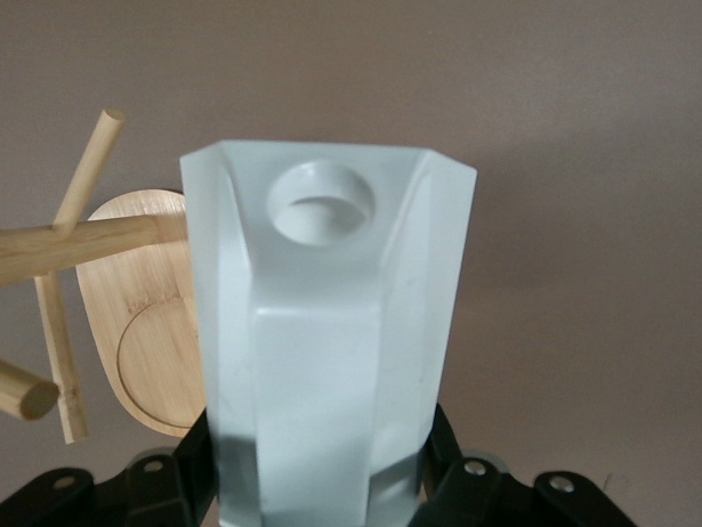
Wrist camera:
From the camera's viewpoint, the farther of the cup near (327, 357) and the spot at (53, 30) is the spot at (53, 30).
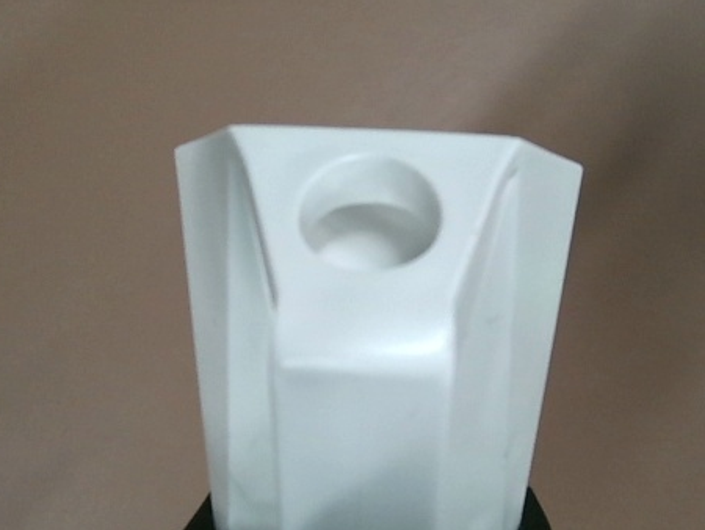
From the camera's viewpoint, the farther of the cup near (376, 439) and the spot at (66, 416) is the spot at (66, 416).
